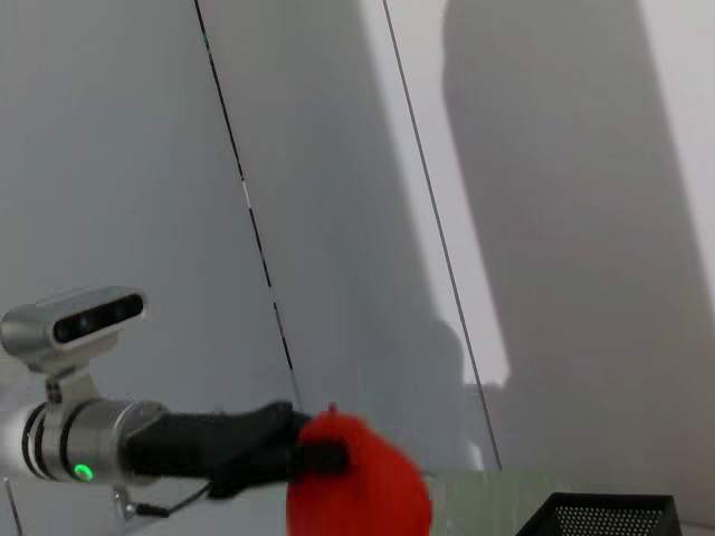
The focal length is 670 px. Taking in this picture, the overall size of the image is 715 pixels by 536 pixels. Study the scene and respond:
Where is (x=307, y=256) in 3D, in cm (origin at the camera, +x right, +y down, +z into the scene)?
(-7.9, -1.9, 93.5)

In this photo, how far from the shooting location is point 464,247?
0.687 metres

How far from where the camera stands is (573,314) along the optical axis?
1.963 feet

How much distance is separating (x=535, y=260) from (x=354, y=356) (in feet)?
1.148

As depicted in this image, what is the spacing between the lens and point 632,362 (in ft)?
1.845

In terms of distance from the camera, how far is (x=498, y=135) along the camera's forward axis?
618 mm

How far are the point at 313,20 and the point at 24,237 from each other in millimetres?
459

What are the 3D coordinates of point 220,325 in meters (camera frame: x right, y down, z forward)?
(-0.213, 0.083, 1.000)

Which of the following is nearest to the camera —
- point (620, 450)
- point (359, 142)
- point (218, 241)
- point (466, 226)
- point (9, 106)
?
point (620, 450)

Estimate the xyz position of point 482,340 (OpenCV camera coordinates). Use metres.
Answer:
(0.121, 0.073, 0.699)

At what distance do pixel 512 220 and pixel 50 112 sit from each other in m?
0.641

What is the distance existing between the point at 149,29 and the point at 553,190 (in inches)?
27.16

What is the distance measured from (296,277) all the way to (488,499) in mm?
459

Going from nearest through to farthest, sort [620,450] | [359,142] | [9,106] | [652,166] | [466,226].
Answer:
1. [652,166]
2. [620,450]
3. [466,226]
4. [359,142]
5. [9,106]

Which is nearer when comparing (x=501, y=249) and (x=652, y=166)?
(x=652, y=166)

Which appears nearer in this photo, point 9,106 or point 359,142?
point 359,142

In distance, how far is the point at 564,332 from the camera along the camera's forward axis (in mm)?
611

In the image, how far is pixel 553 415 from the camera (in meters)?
0.645

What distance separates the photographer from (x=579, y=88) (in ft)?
1.782

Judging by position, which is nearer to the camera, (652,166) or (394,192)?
(652,166)

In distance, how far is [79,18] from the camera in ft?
3.093

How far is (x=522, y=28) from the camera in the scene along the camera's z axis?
1.877 ft

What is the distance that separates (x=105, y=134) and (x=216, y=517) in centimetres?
53.5
